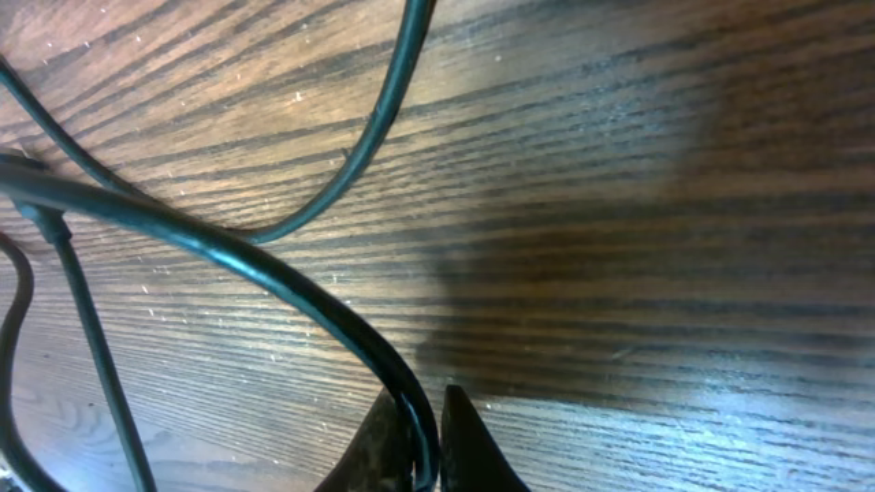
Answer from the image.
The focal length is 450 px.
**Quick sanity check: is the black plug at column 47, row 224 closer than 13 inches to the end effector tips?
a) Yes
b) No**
a

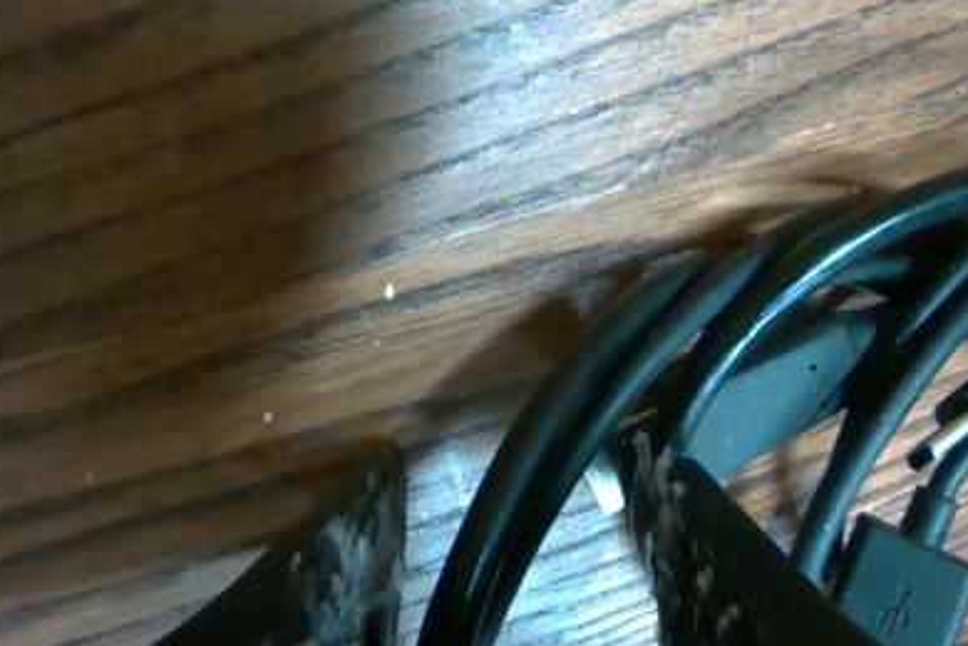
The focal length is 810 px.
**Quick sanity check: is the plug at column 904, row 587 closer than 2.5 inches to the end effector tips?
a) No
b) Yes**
b

